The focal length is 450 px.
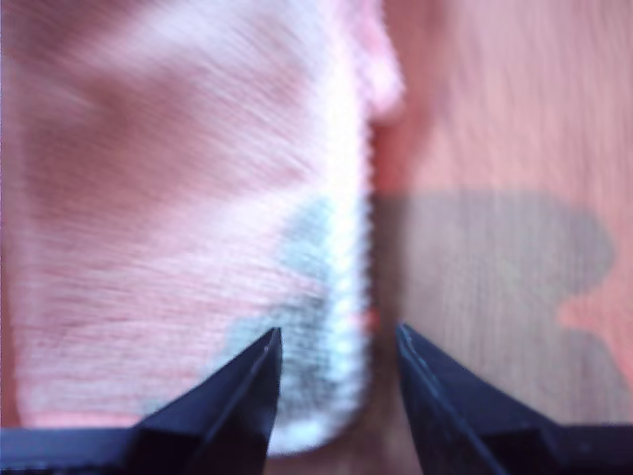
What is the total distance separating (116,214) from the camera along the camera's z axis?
0.587 ft

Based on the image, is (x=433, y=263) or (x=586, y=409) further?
(x=433, y=263)

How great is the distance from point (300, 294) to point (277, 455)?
0.178ft

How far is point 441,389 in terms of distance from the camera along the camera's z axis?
9.3cm

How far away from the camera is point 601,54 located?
0.403 ft

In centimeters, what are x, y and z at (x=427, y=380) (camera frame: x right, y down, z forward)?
(2.3, 3.1, 10.0)

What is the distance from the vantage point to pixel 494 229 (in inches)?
5.00

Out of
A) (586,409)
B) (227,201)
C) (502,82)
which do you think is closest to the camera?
(586,409)

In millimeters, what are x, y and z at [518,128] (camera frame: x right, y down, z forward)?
(56, -33, 128)

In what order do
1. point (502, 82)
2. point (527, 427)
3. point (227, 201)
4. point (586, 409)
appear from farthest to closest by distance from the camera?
1. point (227, 201)
2. point (502, 82)
3. point (586, 409)
4. point (527, 427)

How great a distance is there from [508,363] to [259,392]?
0.218ft

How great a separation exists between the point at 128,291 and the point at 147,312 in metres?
0.01

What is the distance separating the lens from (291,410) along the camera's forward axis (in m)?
0.14

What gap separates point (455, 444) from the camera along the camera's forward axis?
0.09 metres

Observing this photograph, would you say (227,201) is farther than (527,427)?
Yes

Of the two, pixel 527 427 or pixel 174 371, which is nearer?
pixel 527 427

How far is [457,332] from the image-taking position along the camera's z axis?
0.417ft

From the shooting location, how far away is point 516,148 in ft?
0.42

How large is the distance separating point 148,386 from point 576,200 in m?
0.15

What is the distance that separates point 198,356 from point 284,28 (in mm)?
118

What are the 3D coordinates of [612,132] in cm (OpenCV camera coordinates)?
(7.6, -2.9, 11.9)

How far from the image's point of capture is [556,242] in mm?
120

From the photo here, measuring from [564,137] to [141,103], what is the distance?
0.15m
